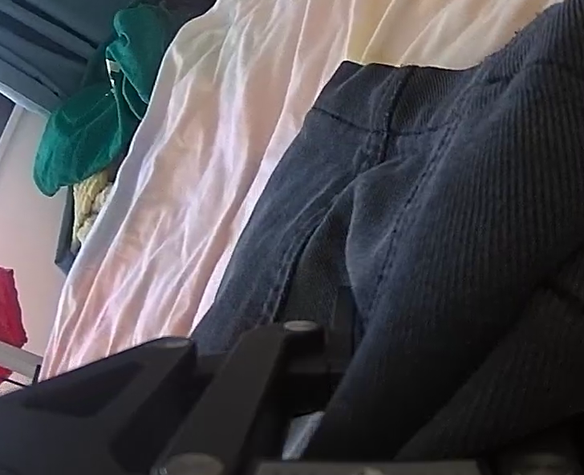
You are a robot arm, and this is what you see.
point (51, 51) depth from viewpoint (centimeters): 152.7
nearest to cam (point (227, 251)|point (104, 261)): point (227, 251)
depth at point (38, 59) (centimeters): 151.2
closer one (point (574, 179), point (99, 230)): point (574, 179)
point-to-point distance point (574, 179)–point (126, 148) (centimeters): 143.0
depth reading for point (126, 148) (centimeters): 140.6
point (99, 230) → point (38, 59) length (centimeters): 115.4
